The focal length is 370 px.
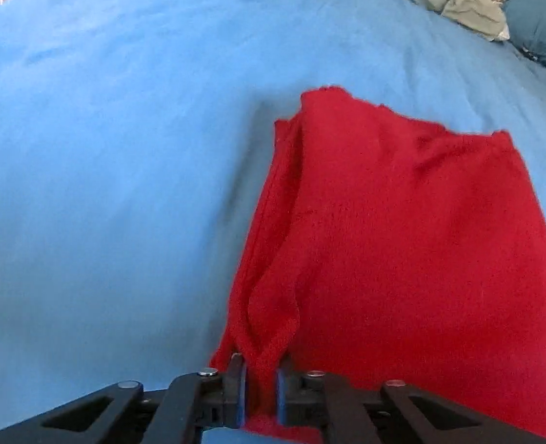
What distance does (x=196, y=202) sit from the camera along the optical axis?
0.201 meters

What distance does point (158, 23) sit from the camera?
13.85 inches

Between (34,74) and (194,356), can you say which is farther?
(34,74)

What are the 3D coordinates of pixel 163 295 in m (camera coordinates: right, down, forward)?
(-0.051, 0.033, 0.160)

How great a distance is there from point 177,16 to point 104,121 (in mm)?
227

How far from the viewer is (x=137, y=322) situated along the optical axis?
149mm

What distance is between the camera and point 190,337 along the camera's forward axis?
151 millimetres

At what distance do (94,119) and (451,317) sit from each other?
25.2cm

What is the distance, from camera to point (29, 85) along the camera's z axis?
0.239 m

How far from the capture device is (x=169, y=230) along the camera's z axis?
0.603 ft

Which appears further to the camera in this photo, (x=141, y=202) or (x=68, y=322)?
(x=141, y=202)

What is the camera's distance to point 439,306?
0.160 meters

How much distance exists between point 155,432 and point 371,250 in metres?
0.134

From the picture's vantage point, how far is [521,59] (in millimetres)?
874

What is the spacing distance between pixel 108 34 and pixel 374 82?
29.0 cm

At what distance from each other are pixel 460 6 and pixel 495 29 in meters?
0.127

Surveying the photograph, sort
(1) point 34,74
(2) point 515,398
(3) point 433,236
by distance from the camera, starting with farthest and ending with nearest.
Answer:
(1) point 34,74 → (3) point 433,236 → (2) point 515,398

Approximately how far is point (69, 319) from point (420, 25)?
2.727 feet

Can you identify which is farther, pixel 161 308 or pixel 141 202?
pixel 141 202

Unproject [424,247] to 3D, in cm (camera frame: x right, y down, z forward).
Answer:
(7.9, 1.2, 17.9)

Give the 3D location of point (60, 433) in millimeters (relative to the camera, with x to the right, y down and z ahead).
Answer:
(-46, 43, 58)

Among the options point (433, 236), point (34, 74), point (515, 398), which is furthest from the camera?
point (34, 74)

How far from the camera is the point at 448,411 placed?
75mm
